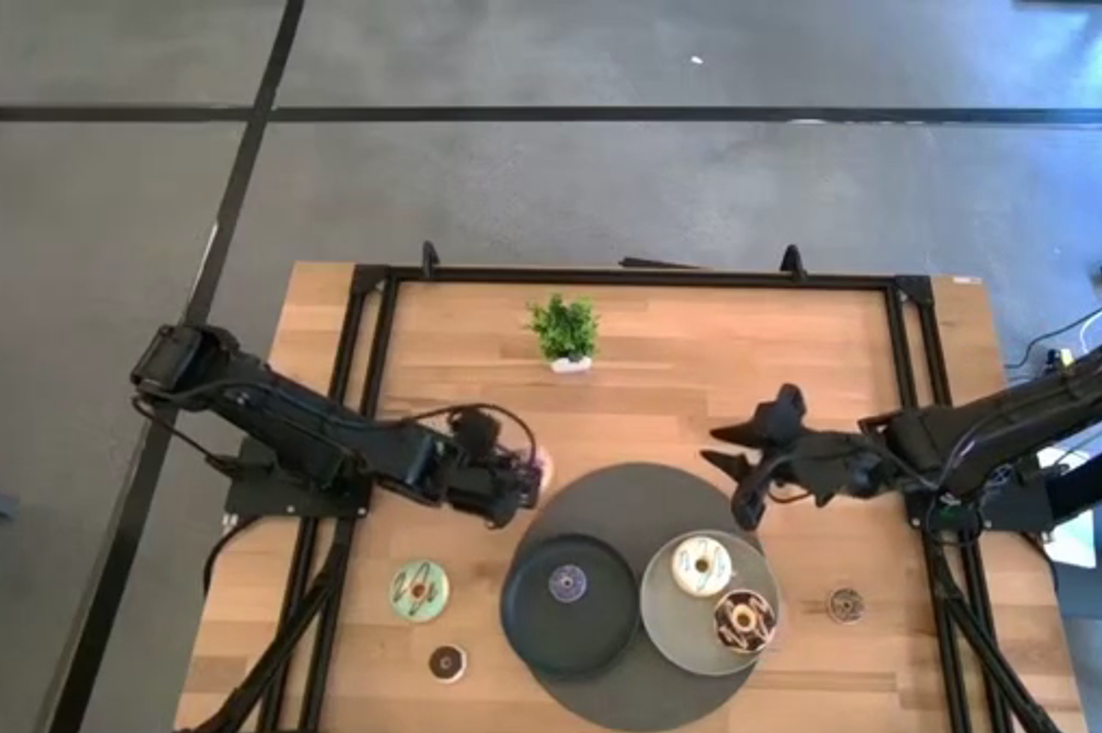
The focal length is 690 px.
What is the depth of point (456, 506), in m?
0.808
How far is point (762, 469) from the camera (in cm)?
79.5
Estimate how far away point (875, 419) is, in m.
0.722
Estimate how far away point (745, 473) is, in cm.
79.3
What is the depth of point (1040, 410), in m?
0.680
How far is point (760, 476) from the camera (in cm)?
79.5
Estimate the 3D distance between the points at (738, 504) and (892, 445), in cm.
17.2
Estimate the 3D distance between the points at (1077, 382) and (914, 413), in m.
0.152
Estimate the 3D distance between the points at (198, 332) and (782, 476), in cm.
64.3
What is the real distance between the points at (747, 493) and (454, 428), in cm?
39.4
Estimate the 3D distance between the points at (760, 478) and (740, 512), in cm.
6.0
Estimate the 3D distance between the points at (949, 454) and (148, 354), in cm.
80.9
